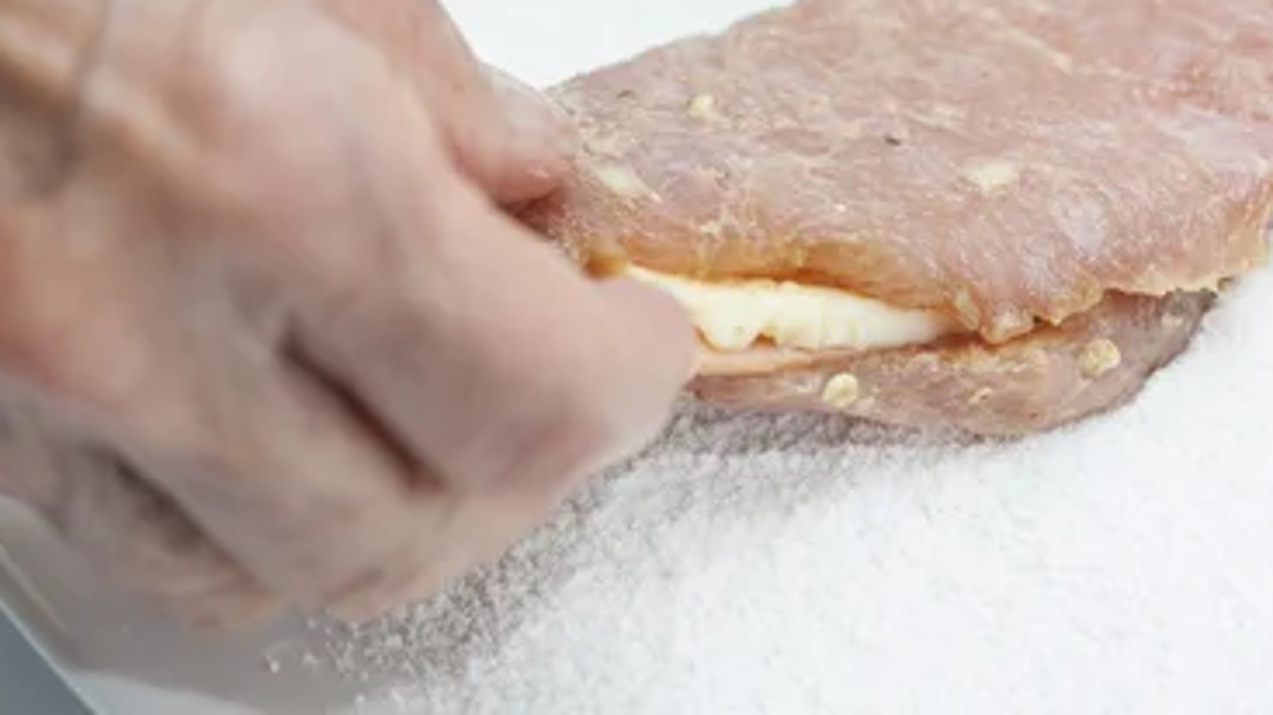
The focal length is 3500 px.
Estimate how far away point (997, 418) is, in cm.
39.3
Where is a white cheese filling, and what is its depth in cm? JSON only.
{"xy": [796, 314], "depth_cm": 38.1}
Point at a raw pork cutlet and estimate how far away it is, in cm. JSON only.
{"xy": [993, 144], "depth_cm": 40.2}
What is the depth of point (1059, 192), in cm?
39.5
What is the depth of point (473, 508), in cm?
33.0
